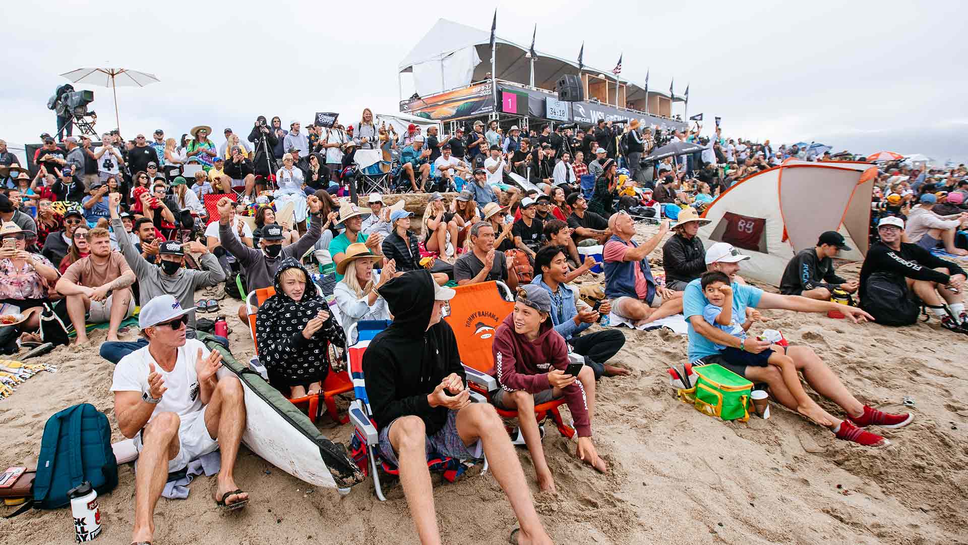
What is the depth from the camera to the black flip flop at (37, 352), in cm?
495.3
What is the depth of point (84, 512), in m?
2.498
